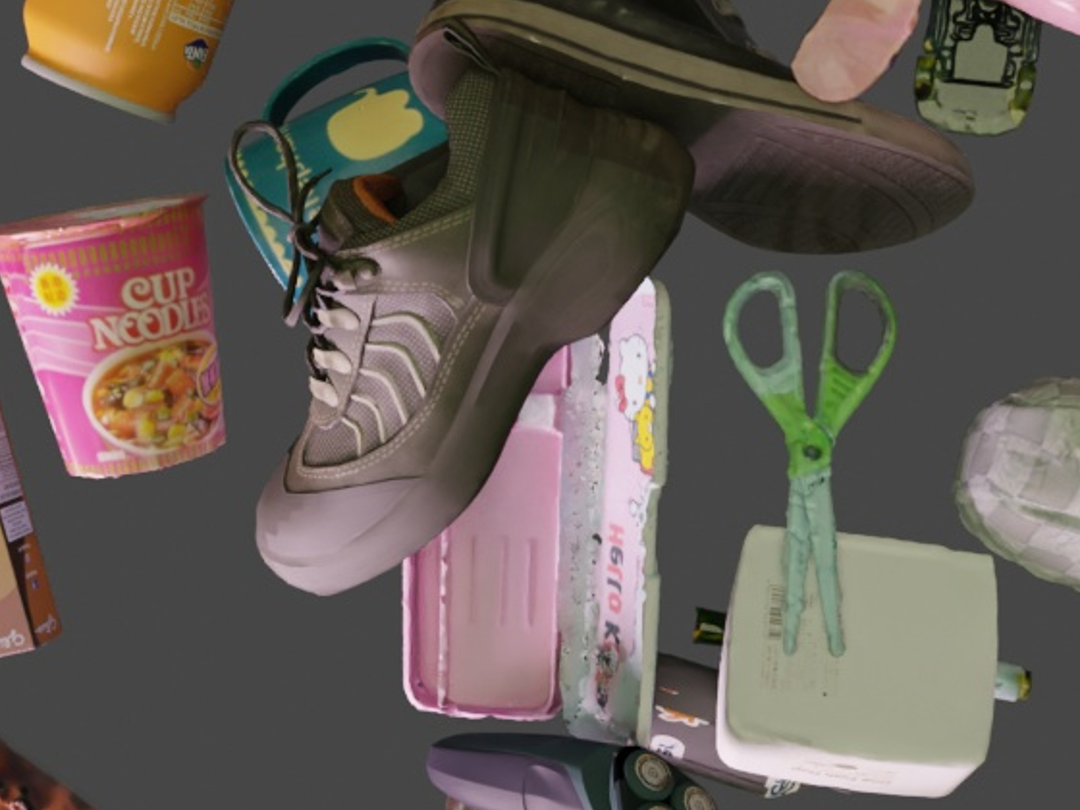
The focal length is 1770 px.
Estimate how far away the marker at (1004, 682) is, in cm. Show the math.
Opposite edges: (694, 625), (1031, 686)
True size parallel to the image plane ≈ 14.9 cm
Apparent size = √((1031 − 694)² + (686 − 625)²) = 342 px
Depth = focal length × true size / apparent size = 1770 × 14.9 / 342 = 77.1 cm
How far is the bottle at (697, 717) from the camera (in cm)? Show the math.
Opposite edges: (646, 730), (811, 785)
True size parallel to the image plane ≈ 7.5 cm
Apparent size = √((811 − 646)² + (785 − 730)²) = 174 px
Depth = focal length × true size / apparent size = 1770 × 7.5 / 174 = 76.3 cm
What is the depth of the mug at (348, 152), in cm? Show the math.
Opposite edges: (409, 46), (242, 223)
True size parallel to the image plane ≈ 10.2 cm
Apparent size = √((409 − 242)² + (223 − 46)²) = 243 px
Depth = focal length × true size / apparent size = 1770 × 10.2 / 243 = 74.3 cm
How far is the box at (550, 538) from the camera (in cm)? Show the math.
Opposite edges: (648, 279), (621, 744)
True size parallel to the image plane ≈ 19.9 cm
Apparent size = √((648 − 621)² + (744 − 279)²) = 466 px
Depth = focal length × true size / apparent size = 1770 × 19.9 / 466 = 75.6 cm
